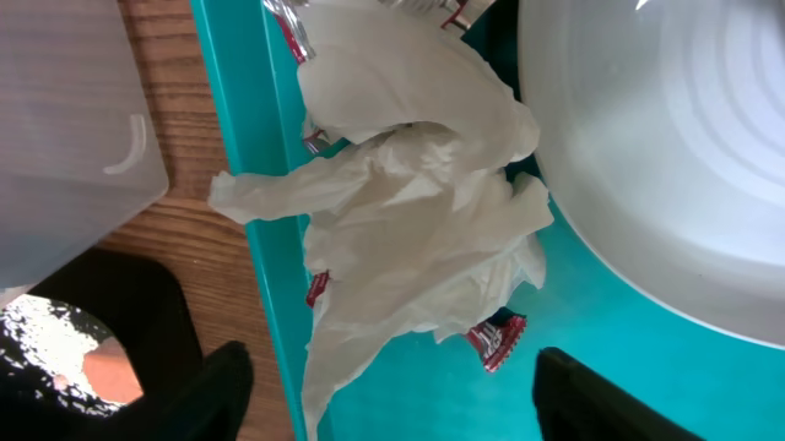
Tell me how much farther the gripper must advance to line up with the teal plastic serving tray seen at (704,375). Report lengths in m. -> 0.039
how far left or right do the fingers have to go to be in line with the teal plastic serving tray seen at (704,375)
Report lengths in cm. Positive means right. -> 12.0
